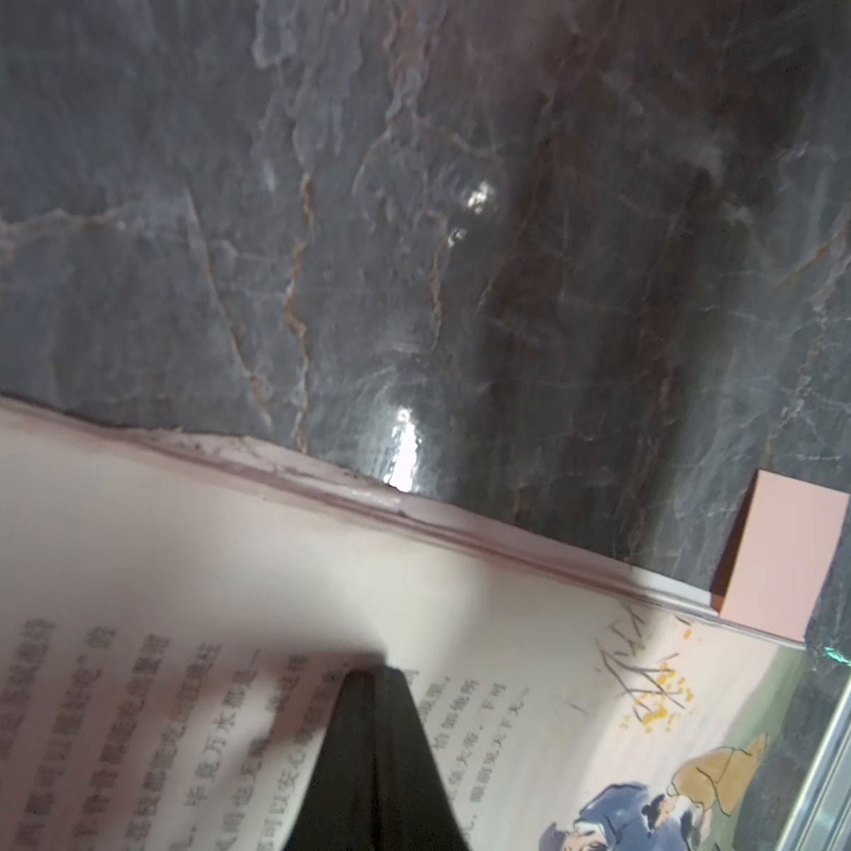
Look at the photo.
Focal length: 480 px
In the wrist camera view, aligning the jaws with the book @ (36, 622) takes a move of 5.2cm to the left and 2.9cm up.
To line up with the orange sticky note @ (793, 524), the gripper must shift right.
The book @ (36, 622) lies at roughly 7.3cm from the camera.
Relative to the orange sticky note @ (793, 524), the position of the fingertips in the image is lower.
